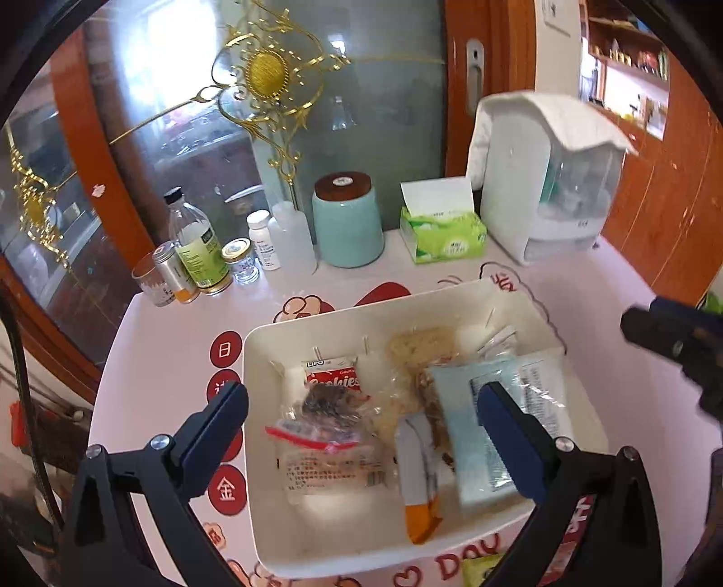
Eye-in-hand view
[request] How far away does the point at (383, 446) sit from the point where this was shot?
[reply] ~23.8 cm
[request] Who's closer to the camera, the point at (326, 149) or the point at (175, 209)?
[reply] the point at (175, 209)
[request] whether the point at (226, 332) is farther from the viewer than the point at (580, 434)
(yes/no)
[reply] yes
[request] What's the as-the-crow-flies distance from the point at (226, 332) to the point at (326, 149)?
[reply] ~34.4 cm
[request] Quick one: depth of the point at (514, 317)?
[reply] ~30.1 cm
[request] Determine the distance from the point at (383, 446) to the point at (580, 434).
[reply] ~20.4 cm
